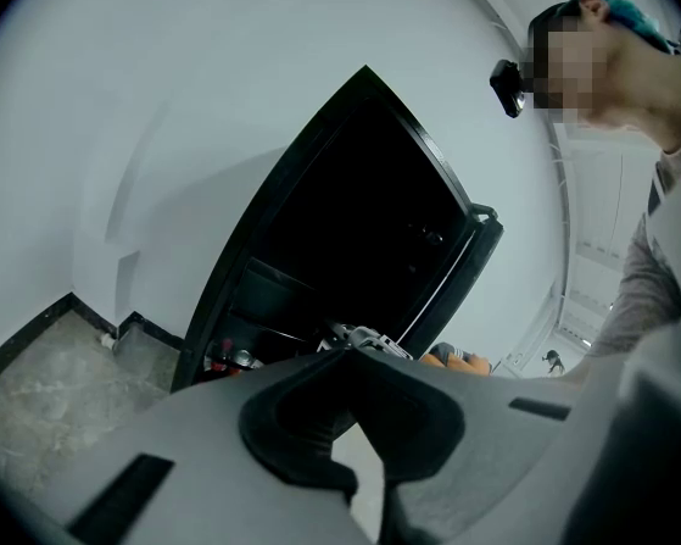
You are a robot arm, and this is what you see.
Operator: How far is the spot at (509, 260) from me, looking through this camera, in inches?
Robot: Approximately 43.3in.
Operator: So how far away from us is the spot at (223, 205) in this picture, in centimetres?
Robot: Maybe 51.9cm.
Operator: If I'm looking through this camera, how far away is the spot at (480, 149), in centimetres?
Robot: It's 69.3cm away.
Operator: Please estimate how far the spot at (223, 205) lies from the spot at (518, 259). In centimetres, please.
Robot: roughly 195.1cm
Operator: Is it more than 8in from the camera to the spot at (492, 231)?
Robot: Yep.
